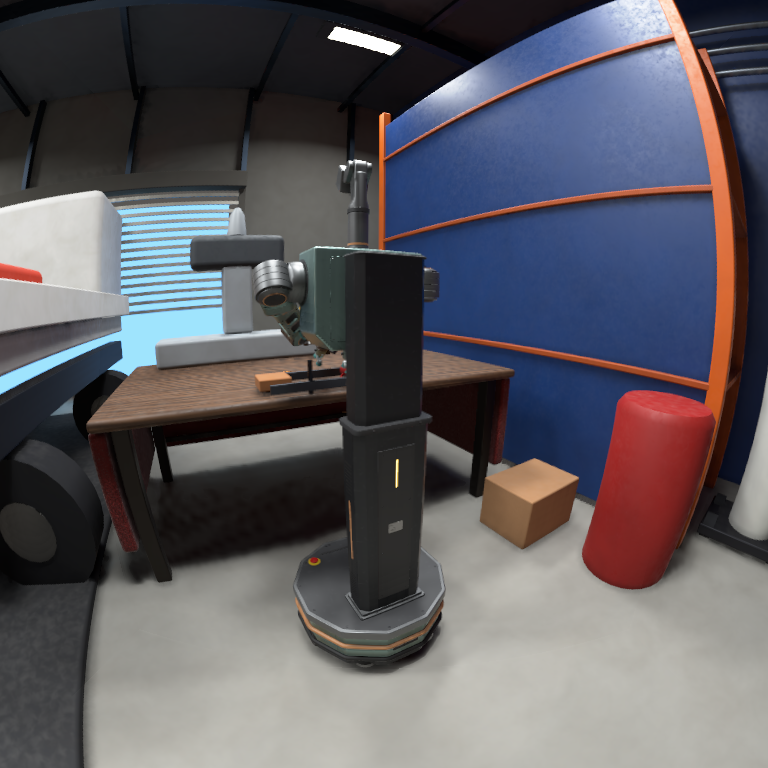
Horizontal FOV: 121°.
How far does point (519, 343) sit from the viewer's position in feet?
8.008

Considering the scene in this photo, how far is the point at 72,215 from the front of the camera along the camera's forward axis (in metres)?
2.591

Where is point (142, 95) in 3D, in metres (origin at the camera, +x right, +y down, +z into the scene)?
(-3.661, -4.373, 3.362)

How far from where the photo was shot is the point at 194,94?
12.706ft

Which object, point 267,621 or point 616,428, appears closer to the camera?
point 267,621

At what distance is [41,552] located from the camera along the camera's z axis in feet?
3.209

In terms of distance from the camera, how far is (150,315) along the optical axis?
4.748m

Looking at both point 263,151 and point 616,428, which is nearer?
point 616,428

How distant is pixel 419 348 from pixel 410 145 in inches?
128.93

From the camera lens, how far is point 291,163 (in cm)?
497.3

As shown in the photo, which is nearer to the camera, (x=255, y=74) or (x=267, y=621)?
(x=267, y=621)

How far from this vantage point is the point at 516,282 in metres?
2.385

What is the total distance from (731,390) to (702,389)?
105.7 cm

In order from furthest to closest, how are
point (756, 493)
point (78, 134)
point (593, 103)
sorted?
point (78, 134)
point (593, 103)
point (756, 493)

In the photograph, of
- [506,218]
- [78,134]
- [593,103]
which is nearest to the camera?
[593,103]

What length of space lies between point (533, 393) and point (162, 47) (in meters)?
6.016

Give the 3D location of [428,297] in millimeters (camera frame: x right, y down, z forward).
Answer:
(144, -280, 1145)

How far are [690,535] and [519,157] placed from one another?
2.757 metres

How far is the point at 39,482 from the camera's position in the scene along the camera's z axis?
97.2 centimetres

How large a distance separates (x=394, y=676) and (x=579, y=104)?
311.5 cm

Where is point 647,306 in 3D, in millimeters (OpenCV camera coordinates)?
(1422, -418, 1566)

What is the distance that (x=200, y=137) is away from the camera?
4161 mm

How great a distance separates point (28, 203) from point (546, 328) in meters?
5.286
